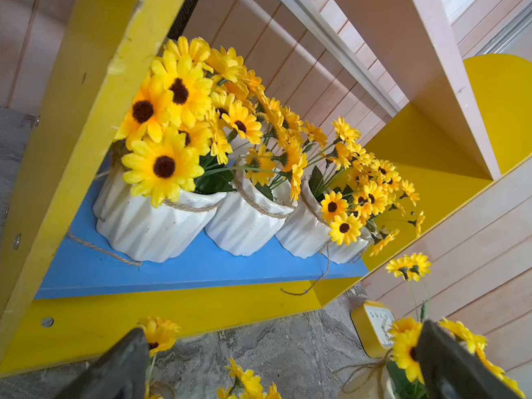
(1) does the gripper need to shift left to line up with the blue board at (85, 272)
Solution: yes
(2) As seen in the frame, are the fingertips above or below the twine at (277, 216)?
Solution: below
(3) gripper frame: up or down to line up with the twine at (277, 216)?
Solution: down
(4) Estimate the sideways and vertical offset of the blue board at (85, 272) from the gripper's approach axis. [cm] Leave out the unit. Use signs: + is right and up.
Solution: -14.3, -5.6
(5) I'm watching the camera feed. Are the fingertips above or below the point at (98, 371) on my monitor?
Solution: above
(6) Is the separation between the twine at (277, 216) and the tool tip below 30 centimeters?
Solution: yes
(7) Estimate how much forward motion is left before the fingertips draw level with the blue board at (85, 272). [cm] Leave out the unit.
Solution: 8.6
